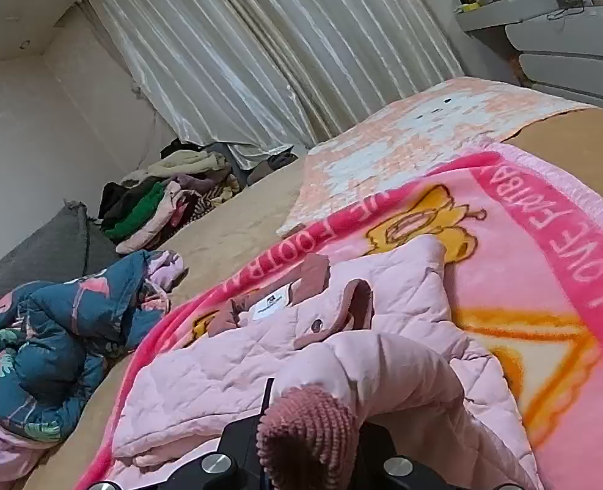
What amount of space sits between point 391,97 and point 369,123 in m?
1.244

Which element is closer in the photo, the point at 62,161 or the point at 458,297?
the point at 458,297

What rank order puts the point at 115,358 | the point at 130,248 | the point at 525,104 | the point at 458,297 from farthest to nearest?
1. the point at 130,248
2. the point at 115,358
3. the point at 525,104
4. the point at 458,297

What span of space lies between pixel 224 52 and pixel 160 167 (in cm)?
97.8

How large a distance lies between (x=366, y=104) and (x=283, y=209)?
1.785 metres

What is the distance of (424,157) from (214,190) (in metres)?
1.926

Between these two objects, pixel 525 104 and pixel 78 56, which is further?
pixel 78 56

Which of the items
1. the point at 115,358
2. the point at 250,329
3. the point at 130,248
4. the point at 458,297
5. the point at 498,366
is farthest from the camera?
the point at 130,248

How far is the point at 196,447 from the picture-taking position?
379mm

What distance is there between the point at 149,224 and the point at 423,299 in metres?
2.095

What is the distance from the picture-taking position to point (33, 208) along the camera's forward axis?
2.008 metres

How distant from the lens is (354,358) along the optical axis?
0.093 m

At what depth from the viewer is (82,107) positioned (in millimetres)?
2762

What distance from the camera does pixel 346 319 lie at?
366 millimetres

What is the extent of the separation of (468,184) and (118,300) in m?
0.933

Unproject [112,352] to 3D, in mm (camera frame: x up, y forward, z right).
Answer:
(-303, 979, -564)

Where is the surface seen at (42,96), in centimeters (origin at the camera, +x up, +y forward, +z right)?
(135.5, 244.8, -216.9)

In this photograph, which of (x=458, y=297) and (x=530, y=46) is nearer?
(x=458, y=297)

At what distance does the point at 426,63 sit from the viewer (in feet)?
7.925

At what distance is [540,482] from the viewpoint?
0.582 feet

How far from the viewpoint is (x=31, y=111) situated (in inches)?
89.96

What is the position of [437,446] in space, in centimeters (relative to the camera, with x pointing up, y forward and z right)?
(-6.6, 10.6, 4.6)

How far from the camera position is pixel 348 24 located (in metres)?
2.344
